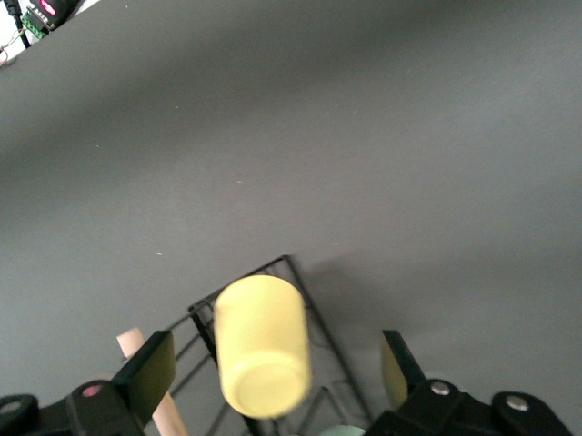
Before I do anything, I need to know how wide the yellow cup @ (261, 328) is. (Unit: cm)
6.4 cm
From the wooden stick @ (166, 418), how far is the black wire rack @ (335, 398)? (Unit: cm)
21.3 cm
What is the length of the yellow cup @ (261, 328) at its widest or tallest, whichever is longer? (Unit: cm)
9.8 cm
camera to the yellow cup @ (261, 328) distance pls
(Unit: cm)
23.4 cm
